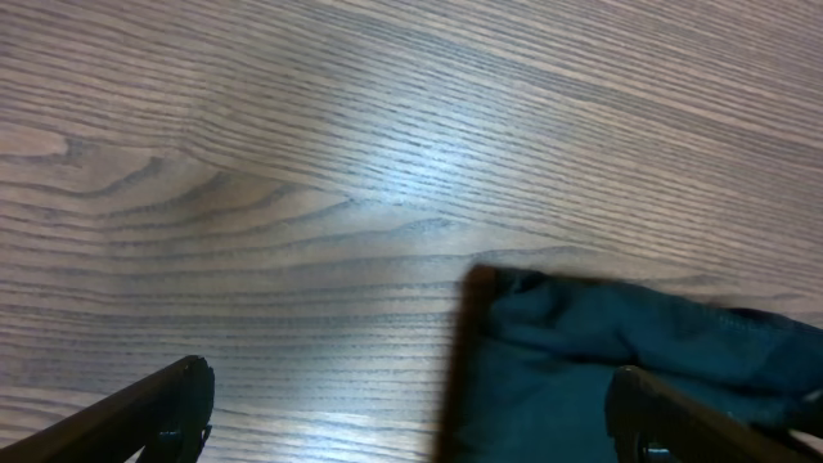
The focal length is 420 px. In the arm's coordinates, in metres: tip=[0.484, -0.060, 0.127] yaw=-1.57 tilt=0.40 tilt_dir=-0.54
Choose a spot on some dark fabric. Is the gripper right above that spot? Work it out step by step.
Dark fabric: pixel (567, 328)
Spot straight below the gripper: (359, 267)
Error right in the image ≈ 0.118 m
Error up in the image ≈ -0.038 m
Image right, in the arm's axes = (cos(yaw), sin(yaw)) = (cos(-1.57), sin(-1.57)) = (0.001, -1.000)
Image up, in the arm's axes = (-sin(yaw), cos(yaw)) = (1.000, 0.001)
Move = error right · image right + error up · image up = 0.118 · (0.001, -1.000) + (-0.038) · (1.000, 0.001) = (-0.038, -0.118) m
Target = tip + move = (0.484, -0.060) + (-0.038, -0.118) = (0.446, -0.178) m
Length of the move = √((-0.038)² + (-0.118)²) = 0.124 m
Lined up (within 0.02 m)? 0.124 ≥ 0.02, so no
